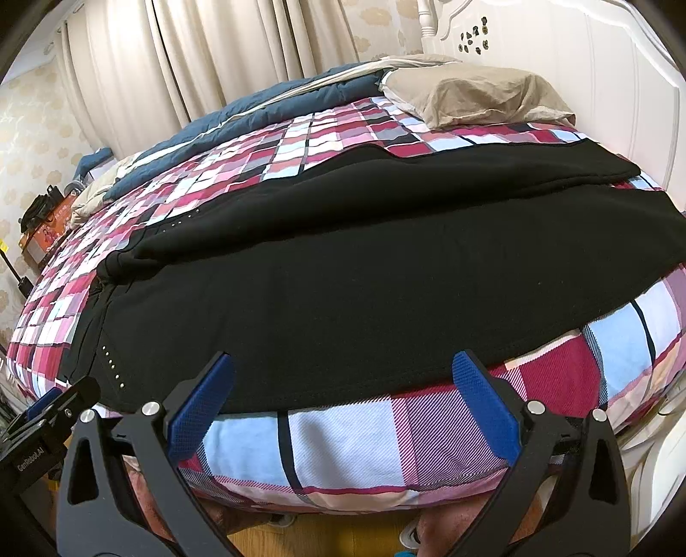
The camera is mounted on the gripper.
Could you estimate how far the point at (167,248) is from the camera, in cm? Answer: approximately 26.3 centimetres
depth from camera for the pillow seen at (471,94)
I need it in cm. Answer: approximately 38.9 centimetres
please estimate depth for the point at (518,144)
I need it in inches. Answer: approximately 12.0 inches
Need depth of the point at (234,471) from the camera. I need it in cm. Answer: approximately 13.3 centimetres
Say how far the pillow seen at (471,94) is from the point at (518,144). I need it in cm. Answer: approximately 18.1 centimetres
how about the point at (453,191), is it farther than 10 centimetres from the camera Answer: yes
